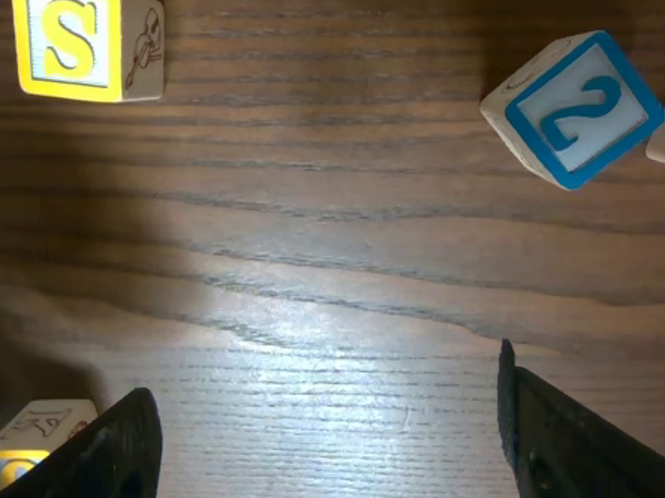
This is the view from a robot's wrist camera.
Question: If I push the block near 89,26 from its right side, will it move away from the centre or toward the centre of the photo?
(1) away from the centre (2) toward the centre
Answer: 1

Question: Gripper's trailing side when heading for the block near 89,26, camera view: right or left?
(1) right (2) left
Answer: 1

